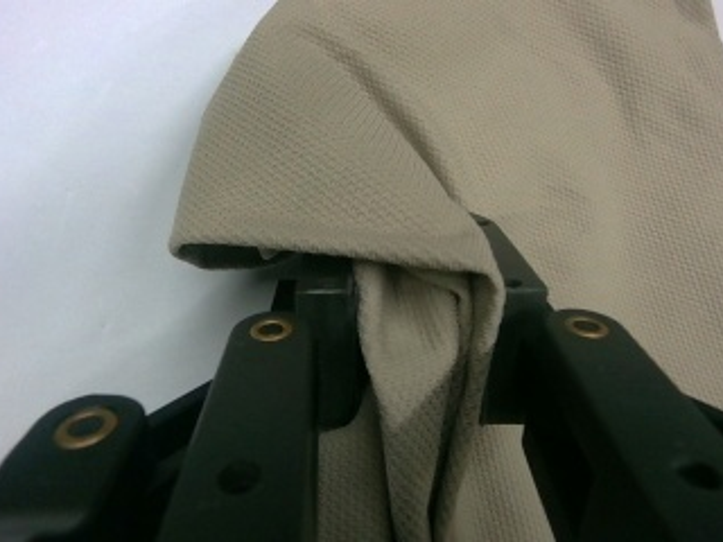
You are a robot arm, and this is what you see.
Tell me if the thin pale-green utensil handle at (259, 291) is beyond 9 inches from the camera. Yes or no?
not visible
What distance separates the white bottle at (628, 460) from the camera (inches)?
white bottle not visible
